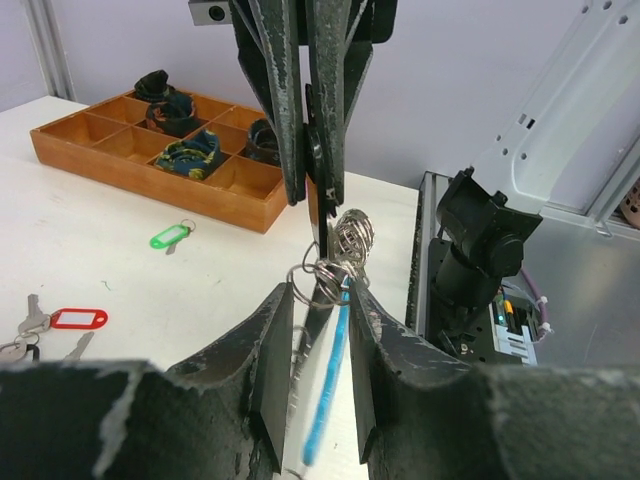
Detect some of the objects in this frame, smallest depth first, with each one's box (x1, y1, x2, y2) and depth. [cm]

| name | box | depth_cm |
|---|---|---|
| blue stick | [303, 292, 349, 467] | 30.0 |
| key with red tag | [50, 308, 108, 330] | 35.9 |
| key with green tag | [150, 220, 195, 255] | 46.3 |
| rolled camouflage cloth | [155, 130, 224, 180] | 53.8 |
| brown wooden compartment box | [31, 90, 287, 233] | 54.2 |
| rolled camouflage cloth | [146, 92, 200, 137] | 59.9 |
| rolled camouflage cloth | [134, 70, 175, 103] | 64.1 |

